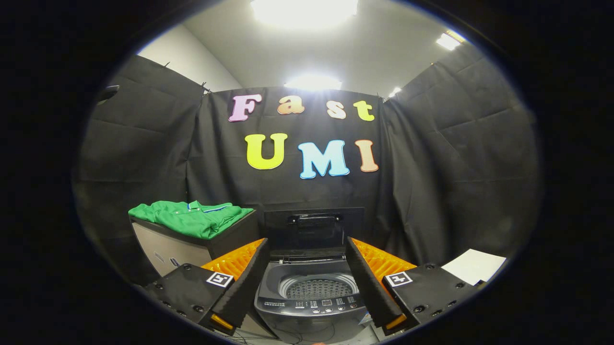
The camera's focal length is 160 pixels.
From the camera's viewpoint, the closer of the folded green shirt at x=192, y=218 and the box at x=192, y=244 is the box.
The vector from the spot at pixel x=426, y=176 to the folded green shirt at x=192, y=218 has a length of 1.215 metres.
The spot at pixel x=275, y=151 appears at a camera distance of 1.139 metres.
